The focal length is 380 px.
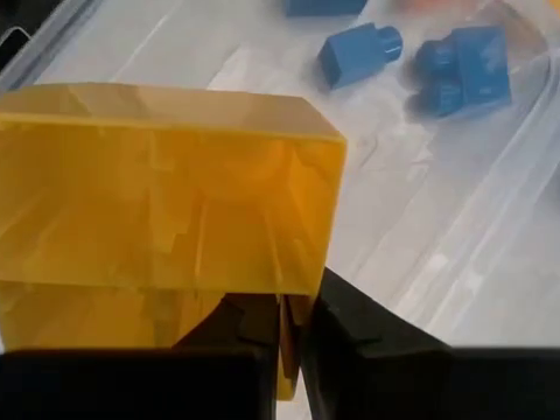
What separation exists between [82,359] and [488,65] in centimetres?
35.0

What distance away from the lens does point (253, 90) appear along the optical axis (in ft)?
1.014

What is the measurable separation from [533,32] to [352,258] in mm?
258

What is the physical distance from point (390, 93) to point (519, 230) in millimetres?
159

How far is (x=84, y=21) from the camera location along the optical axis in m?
0.292

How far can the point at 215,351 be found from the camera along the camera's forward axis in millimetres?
36

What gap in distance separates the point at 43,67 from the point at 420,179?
0.320 m

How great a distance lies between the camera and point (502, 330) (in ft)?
1.079

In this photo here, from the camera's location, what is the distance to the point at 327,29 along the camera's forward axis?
32.2 centimetres

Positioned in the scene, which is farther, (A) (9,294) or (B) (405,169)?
(B) (405,169)

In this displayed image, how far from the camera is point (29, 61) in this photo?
277 mm

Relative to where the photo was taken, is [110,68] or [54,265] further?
[110,68]

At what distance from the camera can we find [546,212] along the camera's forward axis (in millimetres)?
342

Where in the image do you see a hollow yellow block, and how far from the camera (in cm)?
(153, 222), 7.2 cm

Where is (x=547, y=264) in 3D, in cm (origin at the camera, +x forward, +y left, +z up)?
(33.9, -22.6, -4.6)

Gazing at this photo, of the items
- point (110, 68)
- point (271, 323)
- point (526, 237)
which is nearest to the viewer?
point (271, 323)

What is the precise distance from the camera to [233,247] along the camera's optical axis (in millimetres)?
76

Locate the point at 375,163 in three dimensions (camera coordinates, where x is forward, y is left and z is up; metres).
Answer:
(0.322, -0.078, 0.038)
